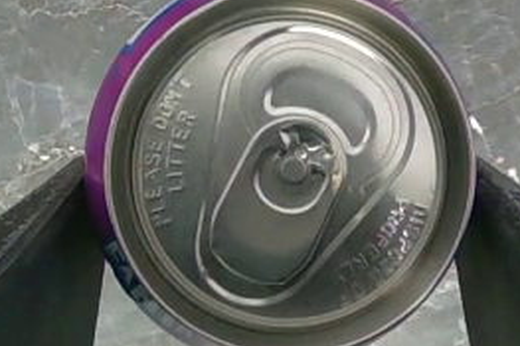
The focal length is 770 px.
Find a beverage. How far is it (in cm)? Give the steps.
Location: (281, 174)
Edges: (98, 222), (463, 113)
Size in pixels = sqrt((463 - 98)**2 + (222 - 113)**2) = 381 px
True size ~ 6.0 cm
Depth = focal length * true size / size in pixels = 770 * 6.0 / 381 = 12.1 cm
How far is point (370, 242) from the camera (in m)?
0.12
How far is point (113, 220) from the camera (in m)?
0.12
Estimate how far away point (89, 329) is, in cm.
12.9
